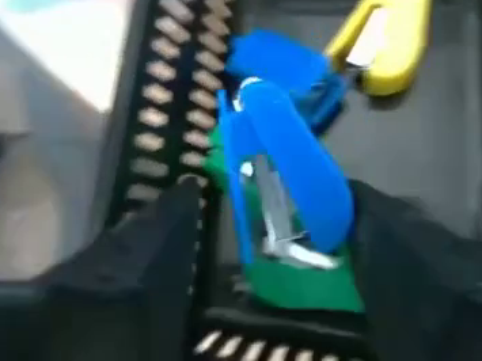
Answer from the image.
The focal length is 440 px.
Q1. Which half of the photo, left or right, would you crop off to get rid of the yellow stapler?
A1. right

Q2. Would the centre of the photo get closer to the yellow stapler if the yellow stapler were nudged slightly rightward?
A2. no

